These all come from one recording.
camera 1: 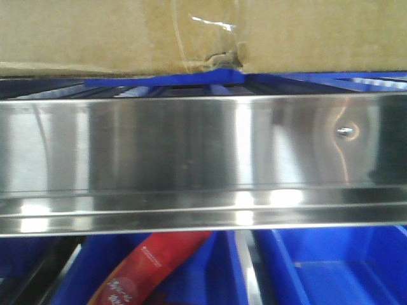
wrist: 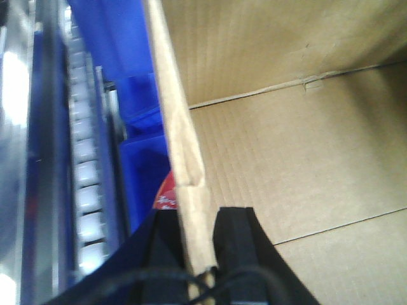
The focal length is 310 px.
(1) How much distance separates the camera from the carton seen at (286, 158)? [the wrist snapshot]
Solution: 12.4 inches
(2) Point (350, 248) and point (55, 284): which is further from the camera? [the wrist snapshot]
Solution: point (55, 284)
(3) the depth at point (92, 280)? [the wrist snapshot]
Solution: 2.9 inches
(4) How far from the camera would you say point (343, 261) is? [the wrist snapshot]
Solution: 11.1 inches
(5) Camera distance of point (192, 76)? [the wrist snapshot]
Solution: 11.2 inches
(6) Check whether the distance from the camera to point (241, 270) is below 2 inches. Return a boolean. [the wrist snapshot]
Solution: false
